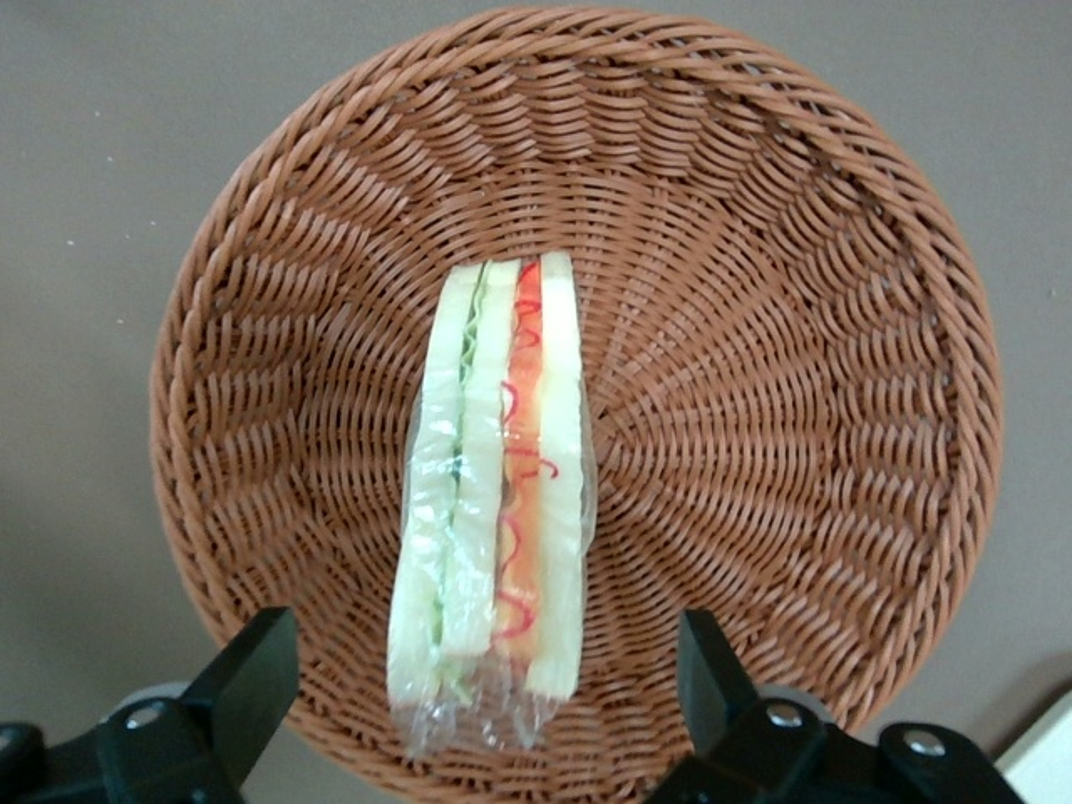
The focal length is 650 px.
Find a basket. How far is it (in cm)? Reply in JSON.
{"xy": [804, 335], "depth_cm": 25.7}
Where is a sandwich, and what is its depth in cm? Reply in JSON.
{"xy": [494, 503], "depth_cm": 17.9}
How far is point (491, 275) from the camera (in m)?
0.230
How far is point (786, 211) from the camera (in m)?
0.233
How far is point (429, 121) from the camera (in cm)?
21.9
